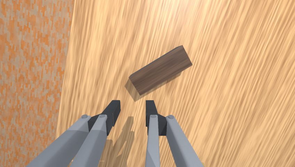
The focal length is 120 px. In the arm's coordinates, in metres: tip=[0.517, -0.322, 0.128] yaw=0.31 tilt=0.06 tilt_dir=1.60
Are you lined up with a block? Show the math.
Block: pixel (161, 69)
Where the gripper would land: (137, 87)
Error right in the picture ≈ 0.042 m
Error up in the picture ≈ 0.038 m
Picture right, in the arm's axes = (cos(yaw), sin(yaw)) = (cos(0.31), sin(0.31)) = (0.952, 0.305)
Picture up, in the arm's axes = (-sin(yaw), cos(yaw)) = (-0.305, 0.952)
Move = error right × picture right + error up × picture up = 0.042 × (0.952, 0.305) + 0.038 × (-0.305, 0.952) = (0.028, 0.049) m
Goal = tip + move = (0.517, -0.322) + (0.028, 0.049) = (0.545, -0.273) m
Distance to move = √(0.028² + 0.049²) = 0.056 m
Lined up (within 0.02 m)? 0.056 ≥ 0.02, so no
